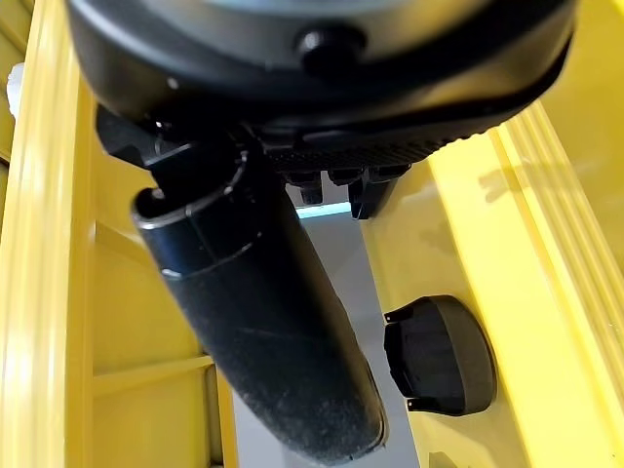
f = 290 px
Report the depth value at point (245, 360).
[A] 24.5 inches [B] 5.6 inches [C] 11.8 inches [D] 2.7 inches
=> D
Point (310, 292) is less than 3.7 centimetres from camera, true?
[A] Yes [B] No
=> B
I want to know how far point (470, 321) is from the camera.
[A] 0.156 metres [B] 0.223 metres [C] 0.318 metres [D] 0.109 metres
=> C
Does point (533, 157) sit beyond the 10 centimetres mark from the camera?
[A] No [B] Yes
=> B
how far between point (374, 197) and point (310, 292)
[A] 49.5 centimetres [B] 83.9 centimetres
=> A
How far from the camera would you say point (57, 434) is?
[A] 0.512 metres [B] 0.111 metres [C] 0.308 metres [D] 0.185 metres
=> D
